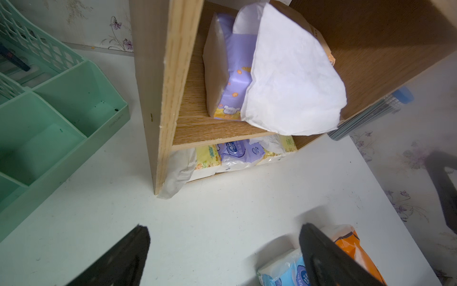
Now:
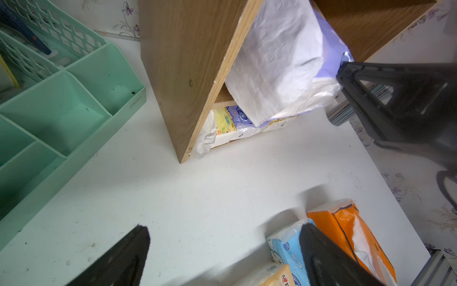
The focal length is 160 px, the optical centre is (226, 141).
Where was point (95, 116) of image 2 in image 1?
[69, 138]
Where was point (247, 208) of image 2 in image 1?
[236, 236]
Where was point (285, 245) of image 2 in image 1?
[276, 282]
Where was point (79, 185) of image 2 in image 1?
[45, 215]
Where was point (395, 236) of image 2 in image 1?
[402, 264]
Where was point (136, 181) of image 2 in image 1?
[112, 208]
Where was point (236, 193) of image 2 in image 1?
[225, 219]
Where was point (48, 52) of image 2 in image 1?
[27, 68]
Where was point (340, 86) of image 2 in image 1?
moved
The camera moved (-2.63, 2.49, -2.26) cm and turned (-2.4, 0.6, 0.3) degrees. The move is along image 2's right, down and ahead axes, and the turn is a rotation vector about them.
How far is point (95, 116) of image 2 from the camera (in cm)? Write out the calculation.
Same point in image 1: (69, 138)
Lens distortion: small
With the camera's turn undone = (69, 138) rotated by (2.4, -0.6, -0.3) degrees = (65, 132)
Disparity in x = 65 - 95 = -30 px
Pixels from centre = 65 - 226 = -161 px
Depth = (focal length * move right - pixels from centre * move ahead) / disparity = (160 * (-2.63) - (-161) * (-2.26)) / (-30) = (-420.8 - 363.86) / (-30) = -784.66 / (-30) = 26.2 cm
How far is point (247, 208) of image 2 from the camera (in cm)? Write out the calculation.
Same point in image 1: (236, 236)
Lens distortion: small, but non-square pixels can throw off triangulation
Estimated depth ≈ 32.6 cm
